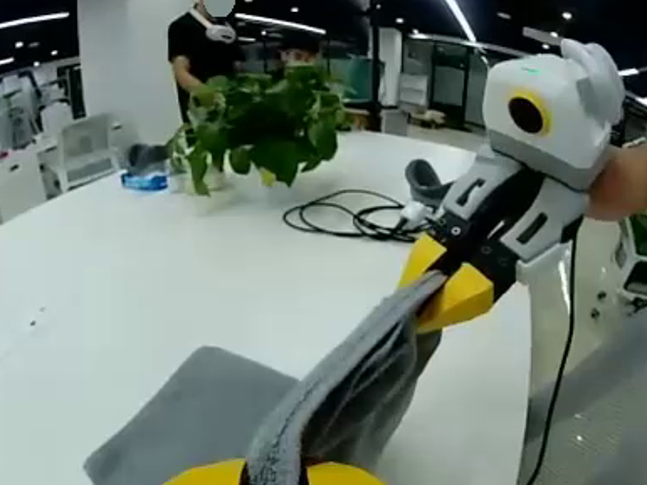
- Depth estimate for the spot at pixel (121,321), please. [inches] Number only.
= 15.5
- Compute the norm of the vector from the spot at pixel (126,83) to the spot at pixel (46,482). [inches] Number only.
= 136.8
- The spot at pixel (79,428) or the spot at pixel (157,329), which one's closer?
= spot at pixel (79,428)
